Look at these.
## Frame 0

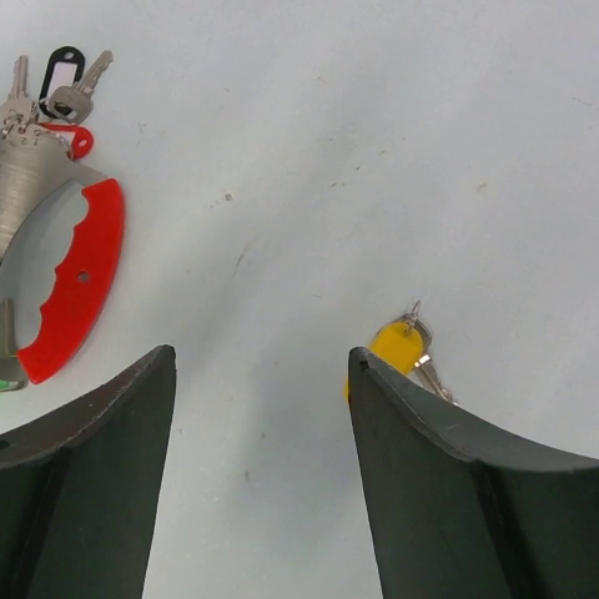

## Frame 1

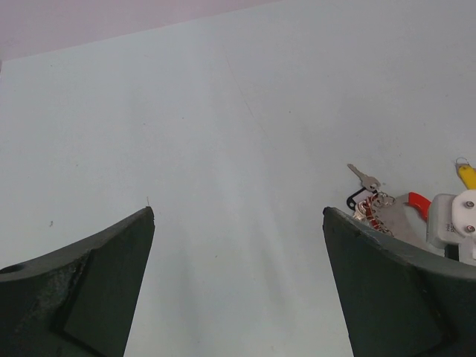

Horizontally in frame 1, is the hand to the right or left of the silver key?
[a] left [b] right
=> [a]
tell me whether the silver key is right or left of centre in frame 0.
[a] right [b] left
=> [b]
